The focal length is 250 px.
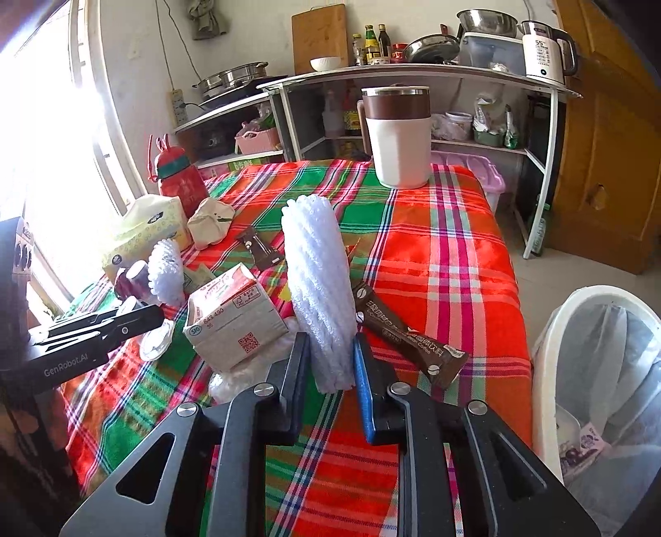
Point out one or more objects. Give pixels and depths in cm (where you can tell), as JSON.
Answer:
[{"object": "white foam net sleeve", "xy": [318, 284]}, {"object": "white bin", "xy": [549, 359]}, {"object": "coffee sachet", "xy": [407, 337], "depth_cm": 14.4}, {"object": "mug", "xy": [398, 136], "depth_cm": 25.8}]

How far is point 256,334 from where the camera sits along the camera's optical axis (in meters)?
0.133

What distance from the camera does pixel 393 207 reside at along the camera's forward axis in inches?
10.68

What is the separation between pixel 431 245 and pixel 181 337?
0.235 meters

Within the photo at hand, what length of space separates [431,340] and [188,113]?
158.1 cm

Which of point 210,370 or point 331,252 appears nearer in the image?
point 331,252

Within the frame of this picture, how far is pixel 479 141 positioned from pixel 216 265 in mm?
1127

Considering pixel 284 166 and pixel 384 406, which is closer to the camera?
pixel 384 406

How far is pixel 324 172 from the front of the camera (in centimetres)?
38.3

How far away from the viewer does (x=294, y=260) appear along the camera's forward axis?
131 millimetres

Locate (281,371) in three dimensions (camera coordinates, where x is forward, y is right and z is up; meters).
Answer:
(0.091, -0.018, -0.035)

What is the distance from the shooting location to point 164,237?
27.0 cm

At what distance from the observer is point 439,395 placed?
124mm

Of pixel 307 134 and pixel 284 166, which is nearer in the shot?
pixel 284 166

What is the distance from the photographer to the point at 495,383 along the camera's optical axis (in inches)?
4.62

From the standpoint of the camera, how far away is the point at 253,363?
0.133 meters

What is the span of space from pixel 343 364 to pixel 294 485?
0.240 feet

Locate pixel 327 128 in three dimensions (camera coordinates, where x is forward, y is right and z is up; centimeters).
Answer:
(108.1, -0.5, 72.3)
